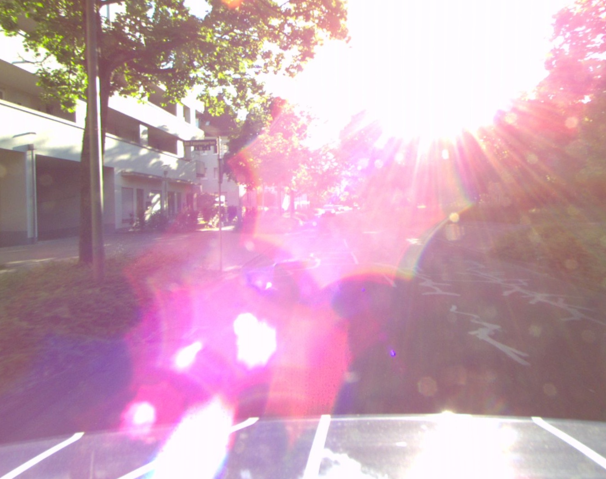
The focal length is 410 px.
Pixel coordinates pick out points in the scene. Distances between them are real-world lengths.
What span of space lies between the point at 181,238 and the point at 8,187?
697 cm

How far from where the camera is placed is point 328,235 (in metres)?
21.7

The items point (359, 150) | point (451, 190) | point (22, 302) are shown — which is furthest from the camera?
point (451, 190)

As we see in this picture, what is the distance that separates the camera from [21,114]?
16118mm

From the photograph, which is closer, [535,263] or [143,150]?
[535,263]

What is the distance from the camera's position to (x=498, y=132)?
29917mm

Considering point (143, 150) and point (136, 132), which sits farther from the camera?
point (136, 132)

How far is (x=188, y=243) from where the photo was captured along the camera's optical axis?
60.1ft

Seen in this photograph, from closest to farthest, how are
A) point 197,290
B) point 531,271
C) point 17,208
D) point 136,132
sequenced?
point 197,290
point 531,271
point 17,208
point 136,132

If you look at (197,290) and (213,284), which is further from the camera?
(213,284)

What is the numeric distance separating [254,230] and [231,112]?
1176cm

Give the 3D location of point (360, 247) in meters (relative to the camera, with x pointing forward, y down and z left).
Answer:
(15.27, 0.28, -2.18)

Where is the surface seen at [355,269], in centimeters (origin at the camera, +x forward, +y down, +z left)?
(1054, 74, -138)

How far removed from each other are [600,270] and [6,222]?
19363 millimetres

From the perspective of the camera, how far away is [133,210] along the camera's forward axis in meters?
25.0

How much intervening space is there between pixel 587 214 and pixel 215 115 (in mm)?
22138

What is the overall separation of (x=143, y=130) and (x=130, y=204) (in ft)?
17.0

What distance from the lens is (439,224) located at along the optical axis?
24747mm

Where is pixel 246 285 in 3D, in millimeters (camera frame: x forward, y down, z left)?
(9032, 966, 1169)

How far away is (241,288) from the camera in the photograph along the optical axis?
8.68 m

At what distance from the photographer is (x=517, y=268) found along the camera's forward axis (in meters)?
10.1

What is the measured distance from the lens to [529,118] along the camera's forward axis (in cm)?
2921

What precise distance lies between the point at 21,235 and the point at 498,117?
30838 mm
